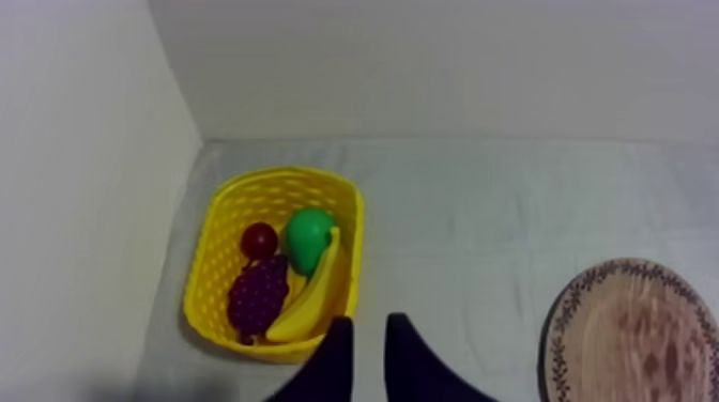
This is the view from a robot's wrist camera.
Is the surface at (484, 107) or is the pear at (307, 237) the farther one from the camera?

surface at (484, 107)

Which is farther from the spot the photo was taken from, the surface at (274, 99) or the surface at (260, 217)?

surface at (274, 99)

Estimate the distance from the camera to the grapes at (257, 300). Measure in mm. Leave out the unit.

469

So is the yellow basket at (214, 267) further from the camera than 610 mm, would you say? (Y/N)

N

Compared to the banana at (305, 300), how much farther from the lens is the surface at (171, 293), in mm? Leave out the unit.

73

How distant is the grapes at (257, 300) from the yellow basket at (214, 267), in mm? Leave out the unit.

65

